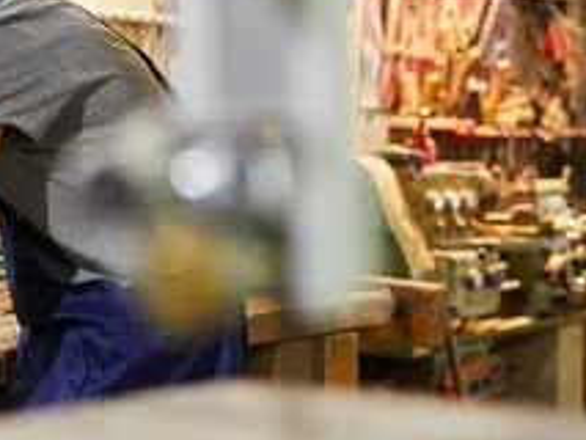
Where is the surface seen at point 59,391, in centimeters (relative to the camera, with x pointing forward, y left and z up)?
(231, 37, -28)

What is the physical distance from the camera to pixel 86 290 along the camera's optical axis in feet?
7.55

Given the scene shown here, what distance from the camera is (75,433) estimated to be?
90 cm

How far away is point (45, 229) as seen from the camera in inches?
90.5

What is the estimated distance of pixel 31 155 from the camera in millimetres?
2283

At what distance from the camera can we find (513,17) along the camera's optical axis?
664 centimetres

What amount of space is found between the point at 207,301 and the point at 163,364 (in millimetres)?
1565

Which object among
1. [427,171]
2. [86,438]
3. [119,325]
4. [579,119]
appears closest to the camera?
[86,438]

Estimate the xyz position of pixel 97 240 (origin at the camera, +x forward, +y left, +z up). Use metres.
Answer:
(2.26, 0.30, -0.03)

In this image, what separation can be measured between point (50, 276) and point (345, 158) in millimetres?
1607

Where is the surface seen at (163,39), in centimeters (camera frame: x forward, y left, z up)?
(540, 48, 67)

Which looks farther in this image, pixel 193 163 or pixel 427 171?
pixel 427 171

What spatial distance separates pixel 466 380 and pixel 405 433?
163 inches

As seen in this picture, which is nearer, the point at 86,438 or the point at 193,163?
the point at 193,163

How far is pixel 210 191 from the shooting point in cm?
72

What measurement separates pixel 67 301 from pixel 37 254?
0.30 feet

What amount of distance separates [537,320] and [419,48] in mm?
1308

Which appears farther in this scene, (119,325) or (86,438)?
(119,325)

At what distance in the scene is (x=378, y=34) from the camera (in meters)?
5.78

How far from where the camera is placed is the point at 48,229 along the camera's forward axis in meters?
2.29

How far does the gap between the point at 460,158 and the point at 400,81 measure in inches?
25.2

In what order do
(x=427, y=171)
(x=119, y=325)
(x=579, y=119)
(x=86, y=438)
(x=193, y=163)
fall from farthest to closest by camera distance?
(x=579, y=119), (x=427, y=171), (x=119, y=325), (x=86, y=438), (x=193, y=163)

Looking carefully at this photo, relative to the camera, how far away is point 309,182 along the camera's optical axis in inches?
29.9
